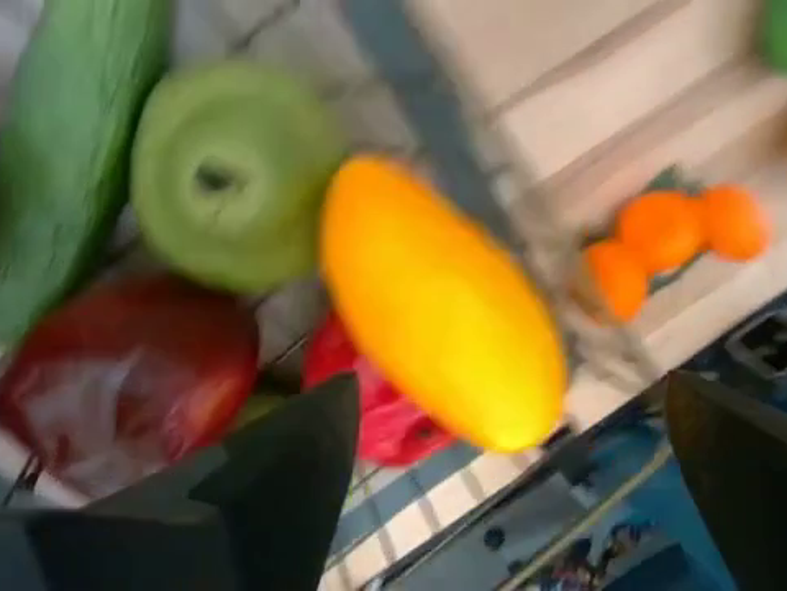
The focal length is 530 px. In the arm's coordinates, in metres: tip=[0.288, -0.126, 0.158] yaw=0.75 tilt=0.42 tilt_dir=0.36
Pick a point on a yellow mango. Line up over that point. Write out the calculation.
Yellow mango: pixel (443, 304)
Where the gripper would land: (426, 284)
Gap right in the image ≈ 0.004 m
Gap up in the image ≈ -0.006 m
Image right, in the arm's axes = (cos(yaw), sin(yaw)) = (cos(0.75), sin(0.75)) = (0.732, 0.682)
Image up, in the arm's axes = (-sin(yaw), cos(yaw)) = (-0.682, 0.732)
Move = gap right * image right + gap up * image up = 0.004 * (0.732, 0.682) + (-0.006) * (-0.682, 0.732) = (0.007, -0.002) m
Goal = tip + move = (0.288, -0.126) + (0.007, -0.002) = (0.295, -0.128) m
Distance to move = sqrt(0.007^2 + (-0.002)^2) = 0.007 m
Lined up before the move (within 0.02 m)? 0.007 < 0.02, so yes
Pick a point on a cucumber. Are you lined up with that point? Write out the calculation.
Cucumber: pixel (54, 148)
Where the gripper would land: (426, 284)
Gap right in the image ≈ -0.097 m
Gap up in the image ≈ 0.032 m
Image right, in the arm's axes = (cos(yaw), sin(yaw)) = (cos(0.75), sin(0.75)) = (0.732, 0.682)
Image up, in the arm's axes = (-sin(yaw), cos(yaw)) = (-0.682, 0.732)
Move = gap right * image right + gap up * image up = -0.097 * (0.732, 0.682) + 0.032 * (-0.682, 0.732) = (-0.093, -0.043) m
Goal = tip + move = (0.288, -0.126) + (-0.093, -0.043) = (0.195, -0.169) m
Distance to move = sqrt((-0.093)^2 + (-0.043)^2) = 0.102 m
Lined up (within 0.02 m)? 0.102 >= 0.02, so no
